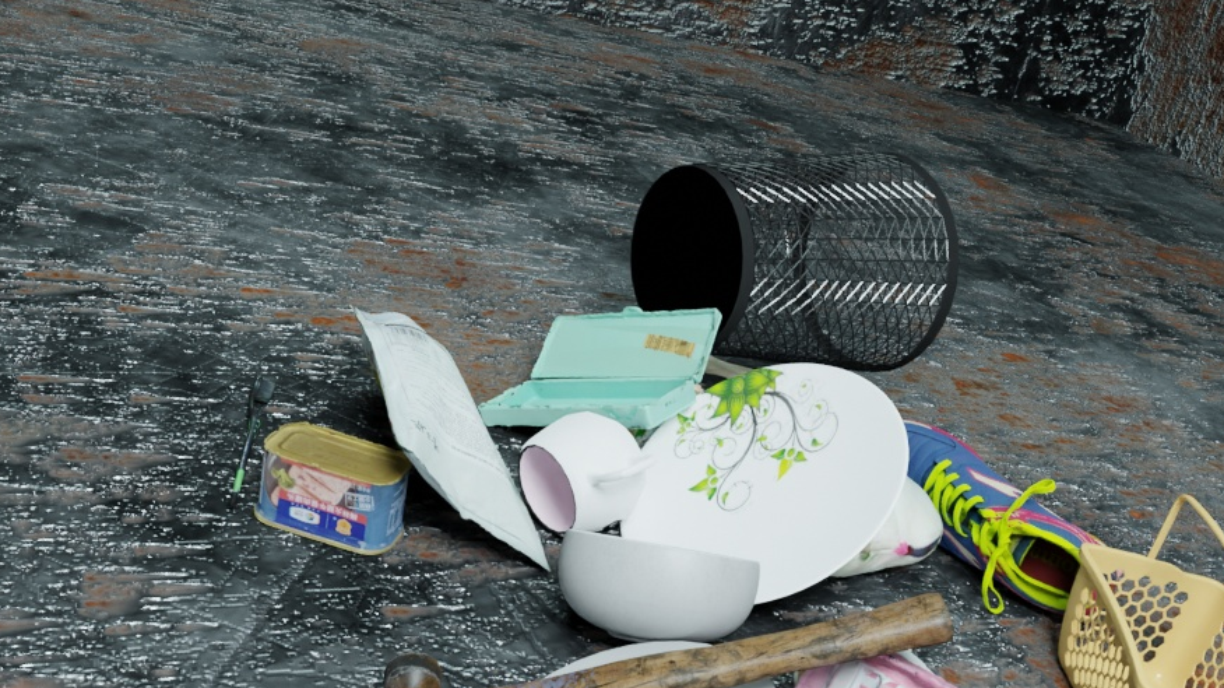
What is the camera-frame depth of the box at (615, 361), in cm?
106.6
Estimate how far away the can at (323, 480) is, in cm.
88.5
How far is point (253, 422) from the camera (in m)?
0.95
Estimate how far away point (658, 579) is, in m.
0.82
